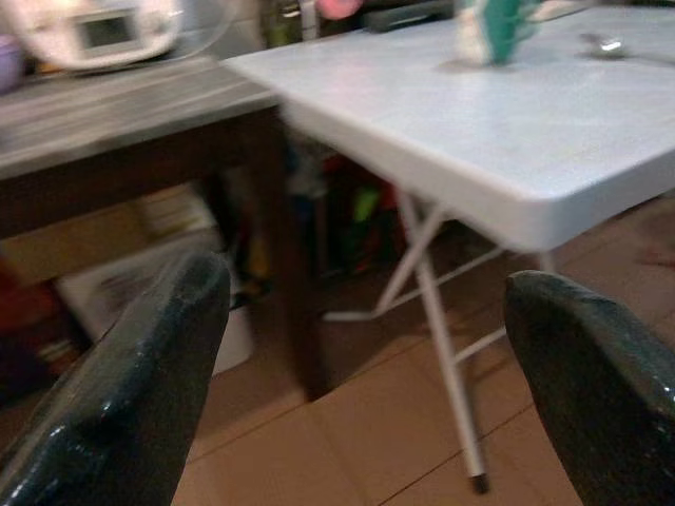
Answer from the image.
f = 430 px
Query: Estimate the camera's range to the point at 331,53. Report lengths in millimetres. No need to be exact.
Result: Its depth is about 781 millimeters.
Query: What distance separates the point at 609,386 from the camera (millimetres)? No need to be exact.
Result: It's 66 millimeters away.
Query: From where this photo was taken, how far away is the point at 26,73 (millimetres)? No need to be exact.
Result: That's 837 millimeters.
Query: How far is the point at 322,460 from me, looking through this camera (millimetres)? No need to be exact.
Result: Roughly 903 millimeters from the viewpoint.
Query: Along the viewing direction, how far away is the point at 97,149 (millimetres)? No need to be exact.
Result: Estimated at 521 millimeters.
